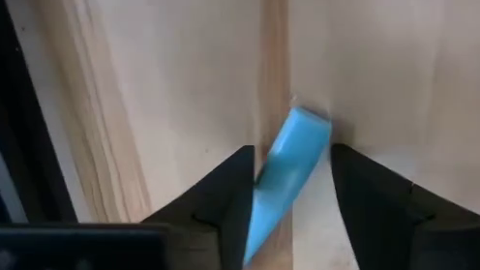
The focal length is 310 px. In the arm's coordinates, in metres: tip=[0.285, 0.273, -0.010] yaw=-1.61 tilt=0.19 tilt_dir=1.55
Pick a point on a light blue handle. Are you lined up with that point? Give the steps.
Light blue handle: at (302, 140)
Where the gripper would land: (298, 160)
Gap right in the image ≈ 0.002 m
Gap up in the image ≈ 0.013 m
Image right, in the arm's axes = (cos(yaw), sin(yaw)) = (cos(-1.61), sin(-1.61)) = (-0.039, -0.999)
Image up, in the arm's axes = (-sin(yaw), cos(yaw)) = (0.999, -0.039)
Move = gap right · image right + gap up · image up = 0.002 · (-0.039, -0.999) + 0.013 · (0.999, -0.039) = (0.013, -0.003) m
Goal = tip + move = (0.285, 0.273) + (0.013, -0.003) = (0.298, 0.270) m
Length of the move = √(0.013² + (-0.003)²) = 0.013 m
Lined up (within 0.02 m)? 0.013 < 0.02, so yes
